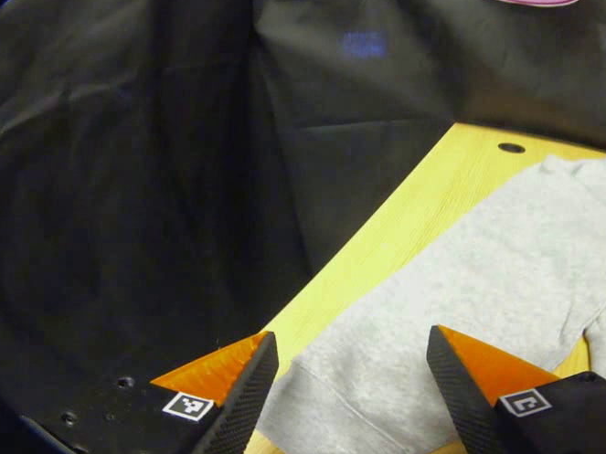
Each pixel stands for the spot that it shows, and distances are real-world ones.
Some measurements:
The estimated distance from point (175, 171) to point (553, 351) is 19.7 inches.
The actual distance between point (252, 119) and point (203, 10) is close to 11.0 inches.
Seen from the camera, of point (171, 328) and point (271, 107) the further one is point (271, 107).
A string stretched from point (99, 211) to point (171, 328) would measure 10.6 inches.
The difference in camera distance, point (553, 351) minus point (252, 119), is -17.1 inches.
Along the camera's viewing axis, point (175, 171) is 16.2 inches out.
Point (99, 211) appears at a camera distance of 12.4 inches.
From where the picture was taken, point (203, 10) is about 12.9 inches away.
